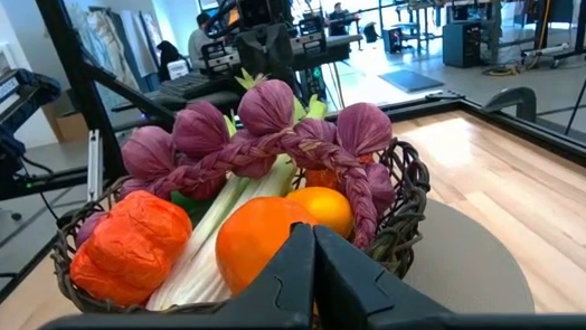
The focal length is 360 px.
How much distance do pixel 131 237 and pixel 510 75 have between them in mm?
5424

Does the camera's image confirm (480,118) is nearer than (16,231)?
Yes

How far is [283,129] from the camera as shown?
0.309 meters

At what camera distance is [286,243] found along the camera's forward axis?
9.1 cm

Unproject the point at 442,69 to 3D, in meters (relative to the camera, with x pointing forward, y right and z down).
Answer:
(5.422, 2.186, -1.392)

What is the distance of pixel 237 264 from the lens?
20.4 cm

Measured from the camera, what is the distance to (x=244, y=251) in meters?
0.203

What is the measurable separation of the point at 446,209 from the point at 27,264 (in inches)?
21.85

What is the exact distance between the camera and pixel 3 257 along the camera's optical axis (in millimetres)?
2320

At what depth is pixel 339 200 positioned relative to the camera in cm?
27.3

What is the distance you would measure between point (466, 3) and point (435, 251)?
5.679 m

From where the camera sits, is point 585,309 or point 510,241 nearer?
point 585,309

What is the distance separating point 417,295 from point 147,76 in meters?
6.139

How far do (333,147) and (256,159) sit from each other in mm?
67

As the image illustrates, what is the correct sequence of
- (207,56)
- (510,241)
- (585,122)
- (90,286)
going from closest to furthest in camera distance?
(90,286)
(510,241)
(207,56)
(585,122)

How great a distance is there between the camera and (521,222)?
378 mm

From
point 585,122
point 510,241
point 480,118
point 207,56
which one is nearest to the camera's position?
point 510,241

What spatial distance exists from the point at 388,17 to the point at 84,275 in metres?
6.069

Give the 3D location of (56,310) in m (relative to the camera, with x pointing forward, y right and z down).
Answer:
(0.376, -0.256, 0.157)

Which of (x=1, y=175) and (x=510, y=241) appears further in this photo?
(x=1, y=175)

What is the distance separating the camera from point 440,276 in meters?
0.323

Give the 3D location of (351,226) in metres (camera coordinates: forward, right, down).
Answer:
(0.267, 0.043, 0.045)

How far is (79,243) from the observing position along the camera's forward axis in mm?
237
